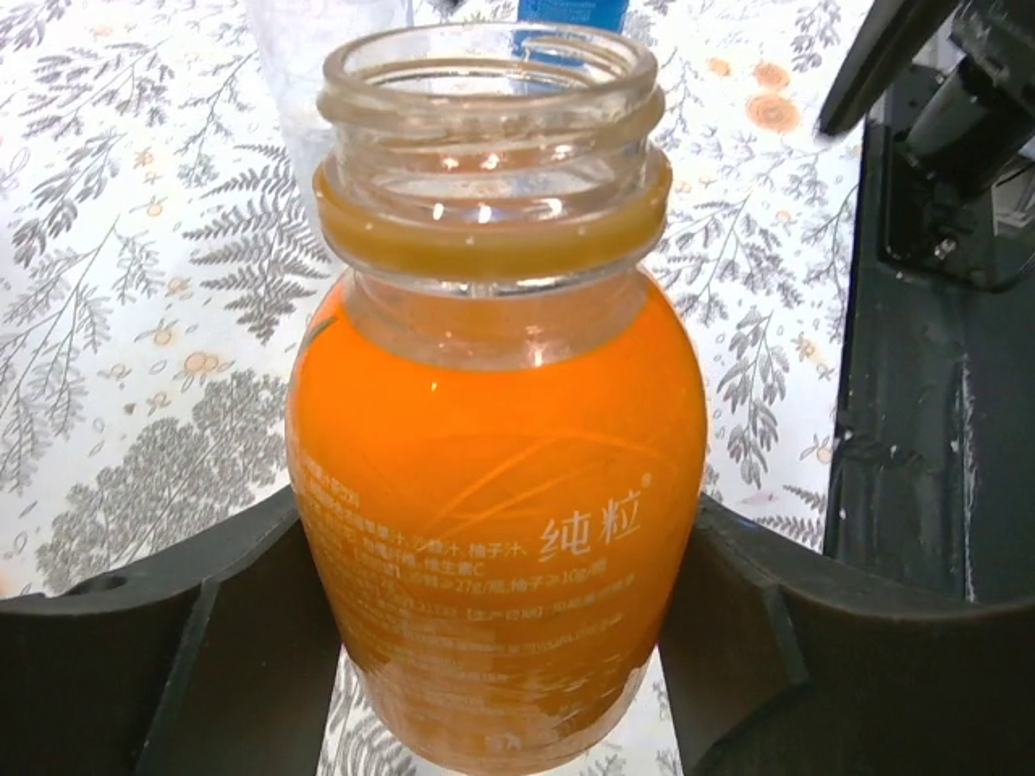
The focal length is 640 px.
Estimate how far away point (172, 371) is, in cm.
31.9
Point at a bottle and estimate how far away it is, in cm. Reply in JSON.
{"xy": [497, 419], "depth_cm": 6.8}
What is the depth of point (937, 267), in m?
0.38
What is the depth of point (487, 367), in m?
0.07
